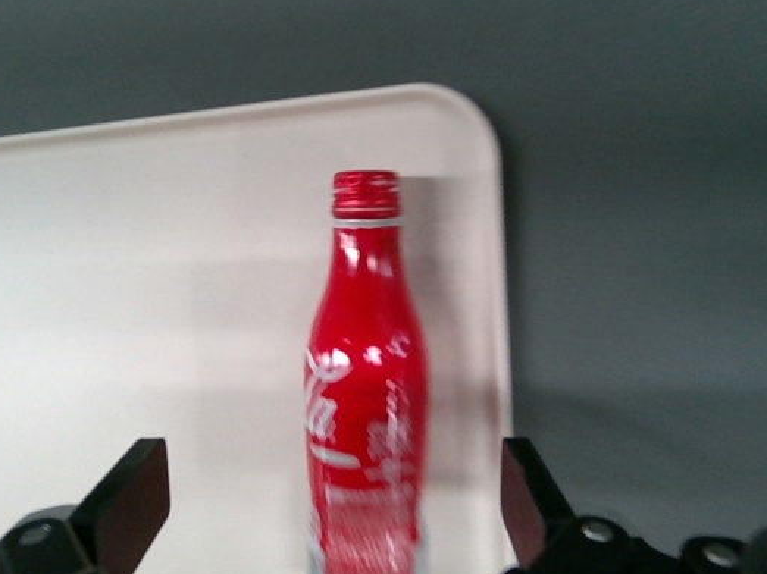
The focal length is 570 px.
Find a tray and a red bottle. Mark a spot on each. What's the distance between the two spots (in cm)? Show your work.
Tray: pixel (107, 284), depth ≈ 31.5 cm
Red bottle: pixel (365, 342), depth ≈ 22.6 cm
Offset across the image ≈ 14.5 cm
Depth offset = 31.5 − 22.6 = 8.9 cm
Total distance = √(offset across the image² + depth offset²) = √(14.5² + 8.9²) = 17.0 cm
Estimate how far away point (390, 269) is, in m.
0.236
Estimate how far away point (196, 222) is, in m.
0.299
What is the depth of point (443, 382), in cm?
27.0
